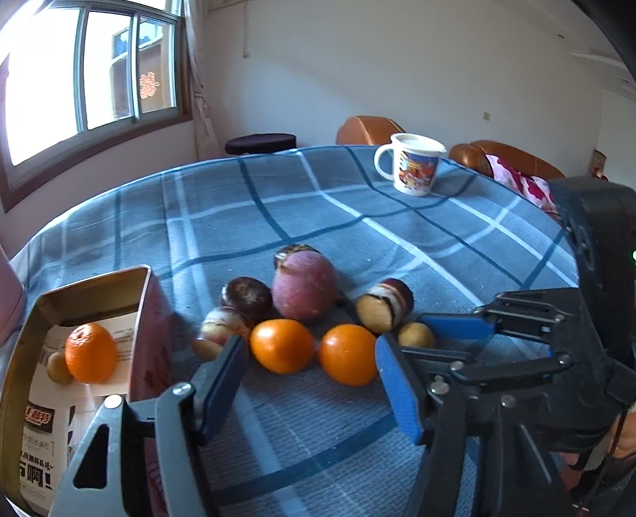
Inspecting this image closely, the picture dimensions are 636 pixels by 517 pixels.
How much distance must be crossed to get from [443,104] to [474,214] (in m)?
2.404

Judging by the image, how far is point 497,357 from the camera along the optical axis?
0.495 ft

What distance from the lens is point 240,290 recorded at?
0.177 meters

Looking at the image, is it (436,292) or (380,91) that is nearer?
(436,292)

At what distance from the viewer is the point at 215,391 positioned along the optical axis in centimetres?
7.1

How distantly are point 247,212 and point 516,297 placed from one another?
311 millimetres

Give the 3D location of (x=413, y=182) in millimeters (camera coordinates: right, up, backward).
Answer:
(165, 134, -402)

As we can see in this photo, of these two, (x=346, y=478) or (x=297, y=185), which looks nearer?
(x=346, y=478)

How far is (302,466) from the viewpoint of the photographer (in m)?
0.097

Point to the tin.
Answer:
(93, 287)

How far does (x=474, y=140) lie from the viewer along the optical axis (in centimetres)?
213.8

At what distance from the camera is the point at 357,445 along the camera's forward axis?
10.8cm

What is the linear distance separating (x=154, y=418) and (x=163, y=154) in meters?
2.000

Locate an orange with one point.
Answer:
(91, 353)

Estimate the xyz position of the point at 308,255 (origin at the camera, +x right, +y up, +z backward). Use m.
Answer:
(-0.006, 0.002, -0.174)

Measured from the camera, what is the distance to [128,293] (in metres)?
0.166

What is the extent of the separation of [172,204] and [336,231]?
0.230 metres

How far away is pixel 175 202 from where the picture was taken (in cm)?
30.8

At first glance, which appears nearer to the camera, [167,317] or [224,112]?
[167,317]
